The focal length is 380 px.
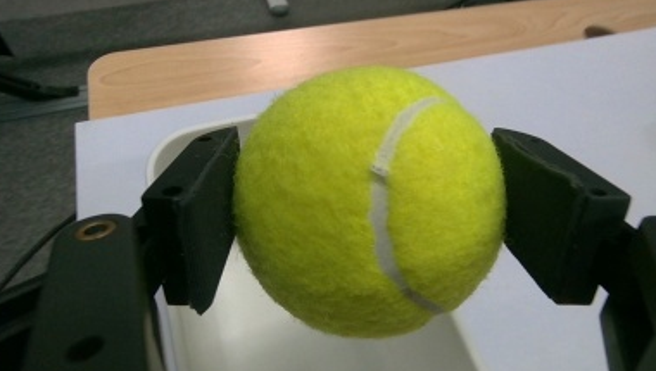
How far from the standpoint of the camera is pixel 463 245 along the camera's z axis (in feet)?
0.265

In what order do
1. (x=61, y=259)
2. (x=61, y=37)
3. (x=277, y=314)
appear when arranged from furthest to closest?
(x=61, y=37) → (x=277, y=314) → (x=61, y=259)

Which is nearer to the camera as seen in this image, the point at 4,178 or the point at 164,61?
the point at 164,61

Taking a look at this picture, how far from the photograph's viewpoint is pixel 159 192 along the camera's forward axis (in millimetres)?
77

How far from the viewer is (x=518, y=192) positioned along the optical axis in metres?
0.093

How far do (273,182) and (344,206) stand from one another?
0.018 metres

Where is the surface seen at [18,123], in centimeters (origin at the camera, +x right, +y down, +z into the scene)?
(-88.7, -17.8, 109.6)

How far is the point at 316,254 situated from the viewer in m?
0.081

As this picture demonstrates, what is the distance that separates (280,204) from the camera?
0.084m

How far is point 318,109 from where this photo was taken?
83 millimetres

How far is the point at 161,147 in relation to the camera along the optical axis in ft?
0.530

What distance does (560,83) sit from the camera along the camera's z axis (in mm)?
353

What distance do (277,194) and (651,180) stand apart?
0.349 metres

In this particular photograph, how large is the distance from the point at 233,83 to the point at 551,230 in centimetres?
31.4

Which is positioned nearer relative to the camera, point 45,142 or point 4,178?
point 4,178

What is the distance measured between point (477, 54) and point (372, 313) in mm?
390

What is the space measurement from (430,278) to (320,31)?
1.197 ft

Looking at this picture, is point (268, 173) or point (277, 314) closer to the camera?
point (268, 173)

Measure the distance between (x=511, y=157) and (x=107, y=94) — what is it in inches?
13.32

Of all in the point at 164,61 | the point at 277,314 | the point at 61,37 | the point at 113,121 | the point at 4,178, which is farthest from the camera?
the point at 61,37

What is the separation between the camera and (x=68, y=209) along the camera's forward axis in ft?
3.192

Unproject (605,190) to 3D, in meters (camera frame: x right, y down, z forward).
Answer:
(0.056, 0.001, 0.073)

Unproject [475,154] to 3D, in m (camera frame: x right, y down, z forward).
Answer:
(0.034, -0.007, 0.084)
